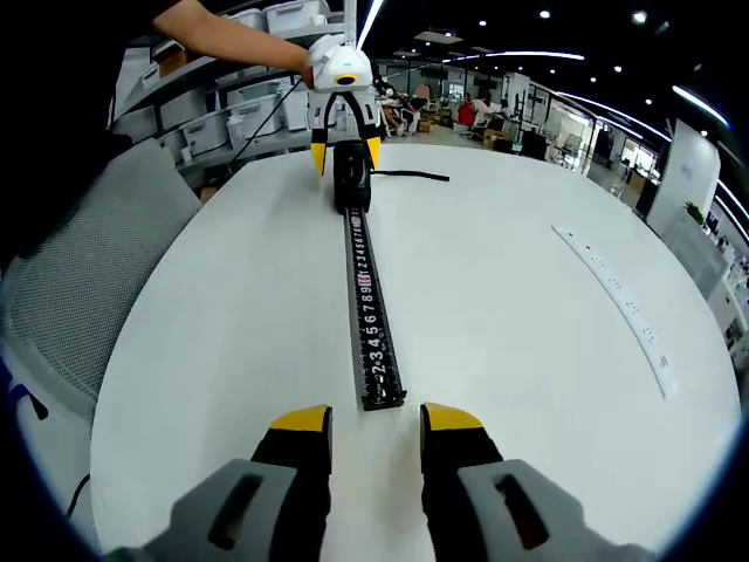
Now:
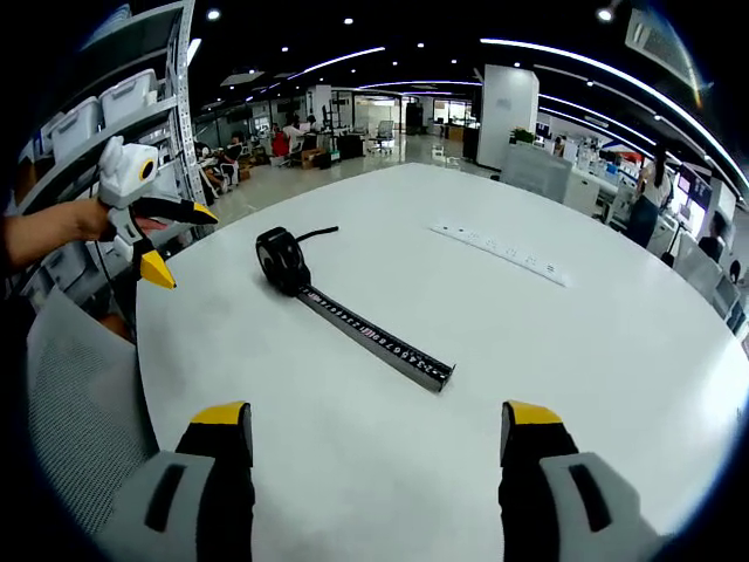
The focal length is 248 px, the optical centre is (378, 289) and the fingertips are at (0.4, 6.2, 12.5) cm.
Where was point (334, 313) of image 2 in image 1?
[355, 243]
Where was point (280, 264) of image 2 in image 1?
[340, 174]
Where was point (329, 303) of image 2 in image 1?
[362, 233]
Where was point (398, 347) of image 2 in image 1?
[375, 316]
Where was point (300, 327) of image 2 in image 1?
[320, 244]
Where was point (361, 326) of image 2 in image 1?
[365, 269]
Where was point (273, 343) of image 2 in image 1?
[288, 247]
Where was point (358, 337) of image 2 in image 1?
[350, 280]
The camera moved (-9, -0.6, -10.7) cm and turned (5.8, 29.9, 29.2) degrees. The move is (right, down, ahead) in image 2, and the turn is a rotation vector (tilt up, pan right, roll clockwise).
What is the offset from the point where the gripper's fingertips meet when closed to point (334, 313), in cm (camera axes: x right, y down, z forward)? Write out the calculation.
Same point in image 1: (355, 243)
Lens distortion: small
With the camera's turn undone = (355, 243) rotated by (-5.8, -29.9, -29.2) degrees = (191, 319)
Shift in x = 191 - 334 = -143 px
Pixels from centre = 191 - 378 = -187 px
Depth = (focal length * move right - pixels from centre * move ahead) / shift = (248 * (-9) - (-187) * (-10.7)) / (-143) = (-2232 - 2000.9) / (-143) = -4232.9 / (-143) = 29.6 cm
Right of the camera: about -5.4 cm
Down from the camera: about 2.9 cm
From the fingertips = (right, down, depth) - fingertips = (-5.4, 2.9, 29.6) - (0.4, 6.2, 12.5) = (-5.8, -3.3, 17.1) cm
Is that point where the fingertips would close? no
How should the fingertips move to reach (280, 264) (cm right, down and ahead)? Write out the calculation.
Same point in image 1: (340, 174)
Lens distortion: small
With the camera's turn undone = (340, 174) rotated by (-5.8, -29.9, -29.2) degrees = (123, 251)
Shift in x = 123 - 280 = -157 px
Pixels from centre = 123 - 378 = -255 px
Depth = (focal length * move right - pixels from centre * move ahead) / shift = (248 * (-9) - (-255) * (-10.7)) / (-157) = (-2232 - 2728.5) / (-157) = -4960.5 / (-157) = 31.6 cm
Right of the camera: about -13.3 cm
Down from the camera: about -3.5 cm
From the fingertips = (right, down, depth) - fingertips = (-13.3, -3.5, 31.6) - (0.4, 6.2, 12.5) = (-13.7, -9.7, 19.1) cm
Is that point where the fingertips would close? no
